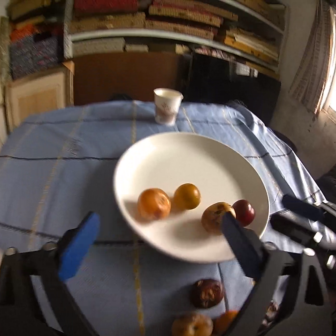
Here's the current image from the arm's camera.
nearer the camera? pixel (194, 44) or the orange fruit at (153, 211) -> The orange fruit at (153, 211).
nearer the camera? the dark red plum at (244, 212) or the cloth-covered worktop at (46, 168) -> The dark red plum.
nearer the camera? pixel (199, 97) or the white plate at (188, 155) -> The white plate at (188, 155).
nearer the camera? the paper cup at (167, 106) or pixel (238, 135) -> The paper cup at (167, 106).
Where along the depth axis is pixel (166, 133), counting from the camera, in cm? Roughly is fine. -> About 32 centimetres.
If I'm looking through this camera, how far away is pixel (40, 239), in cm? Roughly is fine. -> About 16 centimetres.
